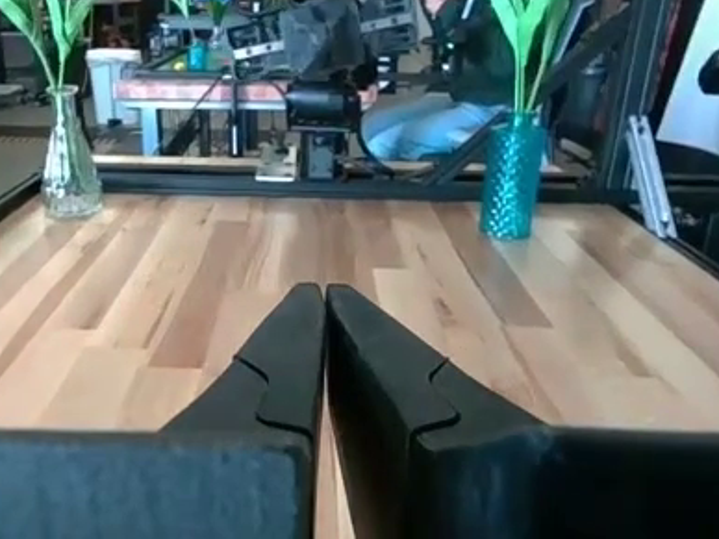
(1) How about the teal vase at (517, 141), does it exceed 0.07 meters across?
Solution: Nope.
(2) Out of the blue vase at (197, 54) and the teal vase at (517, 141), which is closer in? Reply in plain English.
Solution: Looking at the blue vase at (197, 54) and the teal vase at (517, 141), what sits nearer the lens is the teal vase.
(3) Actual length of the teal vase at (517, 141), please. Give it in metres. Reply in plain English.
Solution: The estimated length of the teal vase at (517, 141) is 0.13 meters.
